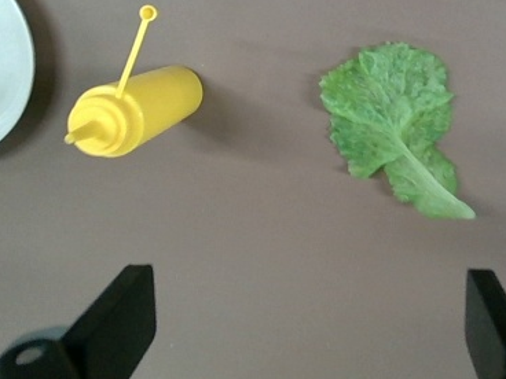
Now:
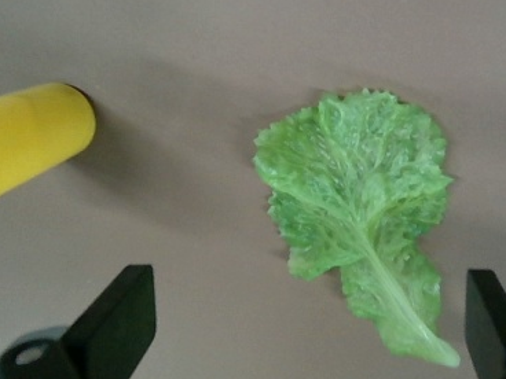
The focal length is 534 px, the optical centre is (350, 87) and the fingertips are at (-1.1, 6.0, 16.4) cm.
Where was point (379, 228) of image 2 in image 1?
[408, 135]
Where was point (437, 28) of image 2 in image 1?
out of view
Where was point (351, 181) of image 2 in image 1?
[386, 105]
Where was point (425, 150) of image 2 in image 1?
[433, 76]
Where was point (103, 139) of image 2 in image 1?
[208, 102]
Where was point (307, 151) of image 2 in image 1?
[353, 89]
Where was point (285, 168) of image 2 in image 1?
[342, 99]
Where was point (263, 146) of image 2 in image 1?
[325, 86]
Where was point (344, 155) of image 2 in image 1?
[380, 87]
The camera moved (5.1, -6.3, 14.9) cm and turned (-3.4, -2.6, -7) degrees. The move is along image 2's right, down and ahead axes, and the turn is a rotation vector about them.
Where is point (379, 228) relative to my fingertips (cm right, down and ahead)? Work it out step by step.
In image 1: (408, 135)
Lens distortion: small
With the camera's turn undone = (408, 135) rotated by (3.4, 2.6, 7) degrees = (428, 112)
Shift in y = 112 - 228 = -116 px
Pixels from centre = 112 - 87 = 25 px
Depth = (focal length * move down - pixels from centre * move ahead) / shift = (534 * (-6.3) - 25 * 14.9) / (-116) = (-3364.2 - 372.5) / (-116) = -3736.7 / (-116) = 32.2 cm
Right of the camera = (x - centre x) * depth / focal length = (379 - 350) * 32.2 / 534 = 1.7 cm
Down from the camera = (y - centre y) * depth / focal length = (228 - 87) * 32.2 / 534 = 8.5 cm
Offset = (right, down, depth) - fingertips = (1.7, 8.5, 32.2) - (-1.1, 6.0, 16.4) = (2.8, 2.5, 15.8) cm
If I closed now, would that point be between the fingertips? no
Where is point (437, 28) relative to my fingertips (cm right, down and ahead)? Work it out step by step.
In image 1: out of view, so can't triangulate
Depth by eye: about 30.8 cm
Right of the camera = (x - centre x) * depth / focal length = (437 - 350) * 30.8 / 534 = 5.0 cm
Down from the camera = (y - centre y) * depth / focal length = (28 - 87) * 30.8 / 534 = -3.4 cm
Offset = (right, down, depth) - fingertips = (5.0, -3.4, 30.8) - (-1.1, 6.0, 16.4) = (6.1, -9.4, 14.4) cm
If I closed now, would that point be between the fingertips? no
